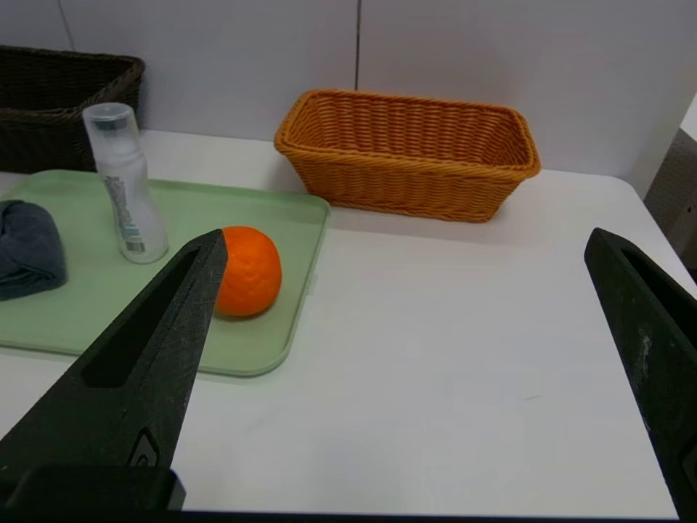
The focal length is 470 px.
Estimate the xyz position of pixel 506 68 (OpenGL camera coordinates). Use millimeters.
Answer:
(205, 250, -603)

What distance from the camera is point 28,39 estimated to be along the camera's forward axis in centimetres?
68.0

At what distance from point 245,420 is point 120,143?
0.254 metres

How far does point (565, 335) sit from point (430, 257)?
0.154 meters

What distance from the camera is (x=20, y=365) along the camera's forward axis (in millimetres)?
377

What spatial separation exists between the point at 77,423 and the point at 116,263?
0.451 metres

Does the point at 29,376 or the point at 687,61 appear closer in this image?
the point at 29,376

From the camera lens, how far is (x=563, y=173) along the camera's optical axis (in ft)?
2.182

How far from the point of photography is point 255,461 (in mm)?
319

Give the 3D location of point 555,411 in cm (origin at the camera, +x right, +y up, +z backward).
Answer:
(15.9, -11.5, -35.4)

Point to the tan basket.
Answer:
[407,152]

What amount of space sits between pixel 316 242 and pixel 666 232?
887mm

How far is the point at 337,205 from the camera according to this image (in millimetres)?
573

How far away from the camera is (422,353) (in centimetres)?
39.6

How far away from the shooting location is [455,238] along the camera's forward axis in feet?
1.735

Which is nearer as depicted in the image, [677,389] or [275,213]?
[677,389]

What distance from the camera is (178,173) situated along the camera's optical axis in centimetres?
62.6

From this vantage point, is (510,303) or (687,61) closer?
(510,303)
